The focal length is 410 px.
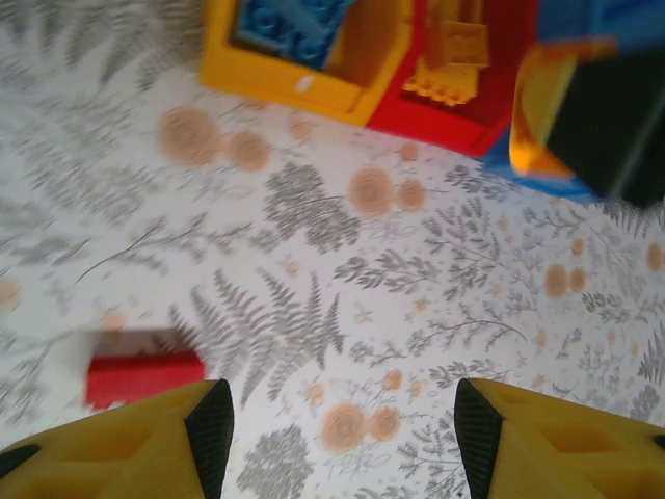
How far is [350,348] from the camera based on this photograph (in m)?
0.332

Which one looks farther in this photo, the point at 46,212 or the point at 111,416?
the point at 46,212

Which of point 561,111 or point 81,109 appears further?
point 81,109

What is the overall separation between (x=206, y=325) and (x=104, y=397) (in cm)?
7.4

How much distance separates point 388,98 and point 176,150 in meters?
0.150

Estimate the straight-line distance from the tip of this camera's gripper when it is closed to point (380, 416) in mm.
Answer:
278

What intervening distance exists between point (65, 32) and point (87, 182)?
0.088m

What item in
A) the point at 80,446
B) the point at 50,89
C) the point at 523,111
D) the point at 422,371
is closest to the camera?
the point at 80,446

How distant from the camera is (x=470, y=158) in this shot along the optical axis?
38.9 centimetres

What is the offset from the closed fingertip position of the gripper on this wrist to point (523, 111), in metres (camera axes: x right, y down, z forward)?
(0.089, -0.102, 0.102)

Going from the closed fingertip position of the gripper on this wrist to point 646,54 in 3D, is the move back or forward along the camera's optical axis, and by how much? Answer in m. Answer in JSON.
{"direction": "forward", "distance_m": 0.039}

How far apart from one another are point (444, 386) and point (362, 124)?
249 mm

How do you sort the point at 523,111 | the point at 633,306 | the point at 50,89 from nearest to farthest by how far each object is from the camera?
the point at 523,111 < the point at 50,89 < the point at 633,306

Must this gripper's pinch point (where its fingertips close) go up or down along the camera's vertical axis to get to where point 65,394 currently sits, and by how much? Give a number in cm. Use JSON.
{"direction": "down", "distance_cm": 5.2}

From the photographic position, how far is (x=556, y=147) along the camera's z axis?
6.45 inches

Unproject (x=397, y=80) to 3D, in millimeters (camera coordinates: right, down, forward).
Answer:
(42, -116, 276)

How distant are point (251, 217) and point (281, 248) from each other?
3.2cm

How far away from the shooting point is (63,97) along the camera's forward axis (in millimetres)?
238

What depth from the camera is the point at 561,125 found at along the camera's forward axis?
160 mm

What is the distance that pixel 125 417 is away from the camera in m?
0.072

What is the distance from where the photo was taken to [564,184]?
37.6cm

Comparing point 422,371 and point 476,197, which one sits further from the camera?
point 476,197

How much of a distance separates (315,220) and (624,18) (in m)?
0.358

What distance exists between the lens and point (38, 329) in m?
0.234

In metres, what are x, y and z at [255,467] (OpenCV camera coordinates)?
(-0.060, 0.160, 0.295)

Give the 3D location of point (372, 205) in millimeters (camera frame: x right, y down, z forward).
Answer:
(30, -37, 339)

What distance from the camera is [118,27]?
25.0 centimetres
